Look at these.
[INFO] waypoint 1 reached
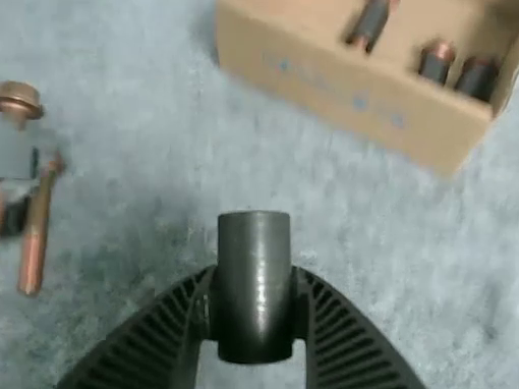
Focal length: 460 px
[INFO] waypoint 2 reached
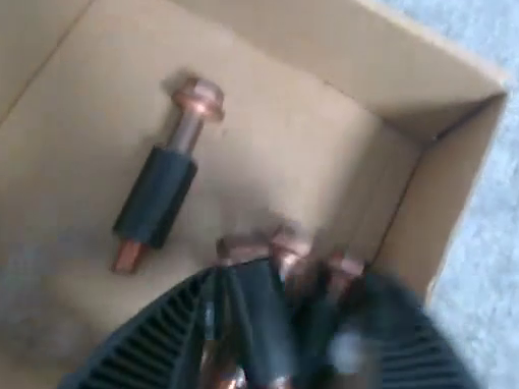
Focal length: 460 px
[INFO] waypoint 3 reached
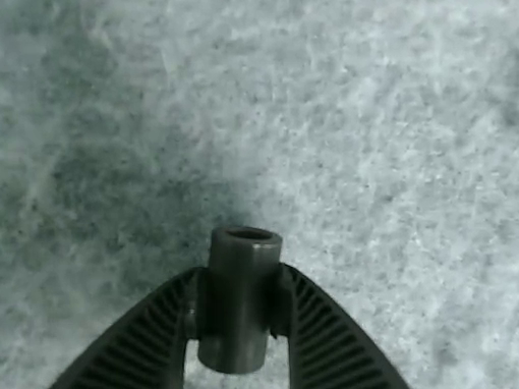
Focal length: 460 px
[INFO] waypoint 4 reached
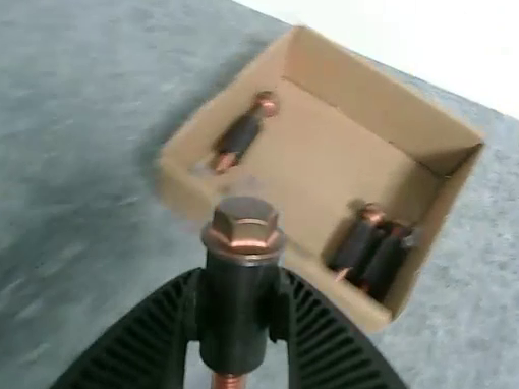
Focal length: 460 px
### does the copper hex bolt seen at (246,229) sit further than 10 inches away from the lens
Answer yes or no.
no

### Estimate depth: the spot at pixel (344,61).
about 12.5 inches

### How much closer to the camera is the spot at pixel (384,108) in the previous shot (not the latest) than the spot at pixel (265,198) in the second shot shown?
1.2 inches

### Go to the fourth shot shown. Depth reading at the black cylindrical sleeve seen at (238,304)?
about 4.6 inches

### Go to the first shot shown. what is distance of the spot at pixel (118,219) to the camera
about 9.0 inches

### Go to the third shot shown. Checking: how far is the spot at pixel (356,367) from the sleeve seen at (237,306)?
about 1.5 inches

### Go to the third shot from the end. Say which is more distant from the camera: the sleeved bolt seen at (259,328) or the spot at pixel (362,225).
the spot at pixel (362,225)

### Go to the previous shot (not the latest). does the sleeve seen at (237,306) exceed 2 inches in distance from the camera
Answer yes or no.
yes

